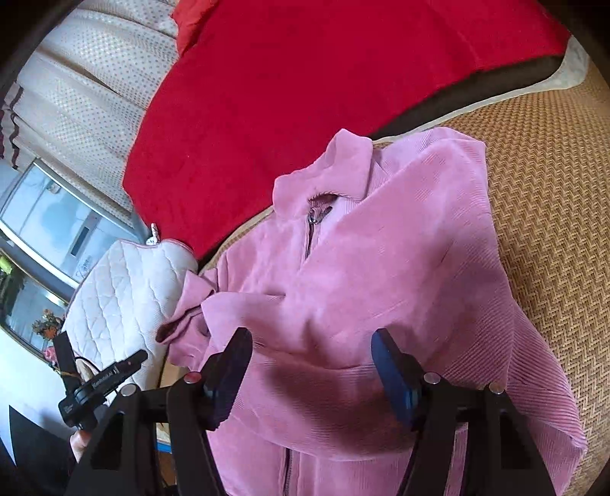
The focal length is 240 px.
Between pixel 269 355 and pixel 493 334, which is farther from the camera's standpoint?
pixel 269 355

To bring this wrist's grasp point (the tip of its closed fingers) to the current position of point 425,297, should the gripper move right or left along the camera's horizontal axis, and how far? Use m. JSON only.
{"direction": "right", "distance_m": 0.067}

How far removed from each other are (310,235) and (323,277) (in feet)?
0.34

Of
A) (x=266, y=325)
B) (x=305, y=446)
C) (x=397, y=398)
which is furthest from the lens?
(x=266, y=325)

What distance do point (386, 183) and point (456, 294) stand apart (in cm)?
9.6

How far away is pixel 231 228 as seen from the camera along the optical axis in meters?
0.57

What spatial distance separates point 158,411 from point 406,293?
5.54 inches

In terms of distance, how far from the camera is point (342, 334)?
6.07 inches

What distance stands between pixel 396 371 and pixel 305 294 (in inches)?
4.32

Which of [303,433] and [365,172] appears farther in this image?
[365,172]

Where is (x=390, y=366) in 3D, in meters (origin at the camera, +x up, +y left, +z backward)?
(-0.042, -0.035, -0.088)

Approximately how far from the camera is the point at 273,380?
133mm

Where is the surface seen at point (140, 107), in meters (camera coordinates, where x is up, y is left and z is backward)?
(0.609, 0.642, -0.562)

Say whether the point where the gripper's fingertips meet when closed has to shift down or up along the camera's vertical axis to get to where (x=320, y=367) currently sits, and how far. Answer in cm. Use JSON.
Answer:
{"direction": "down", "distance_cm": 3.1}

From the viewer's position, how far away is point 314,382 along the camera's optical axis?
132 millimetres

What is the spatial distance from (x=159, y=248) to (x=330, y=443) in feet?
2.17

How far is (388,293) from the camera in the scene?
5.56 inches

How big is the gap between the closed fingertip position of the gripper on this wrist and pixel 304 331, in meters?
0.05

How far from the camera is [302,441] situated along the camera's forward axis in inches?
4.35

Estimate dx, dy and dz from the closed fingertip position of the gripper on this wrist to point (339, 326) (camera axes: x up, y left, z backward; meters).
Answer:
(-0.005, -0.020, -0.028)

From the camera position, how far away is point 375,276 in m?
0.15

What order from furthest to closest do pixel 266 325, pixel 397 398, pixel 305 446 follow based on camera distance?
pixel 266 325, pixel 305 446, pixel 397 398

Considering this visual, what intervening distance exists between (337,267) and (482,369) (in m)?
0.12

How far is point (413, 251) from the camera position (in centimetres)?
13.8

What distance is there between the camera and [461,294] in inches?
4.20

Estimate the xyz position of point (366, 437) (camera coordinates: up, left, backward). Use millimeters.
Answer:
(-93, -32, -100)

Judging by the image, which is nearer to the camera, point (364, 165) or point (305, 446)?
point (305, 446)
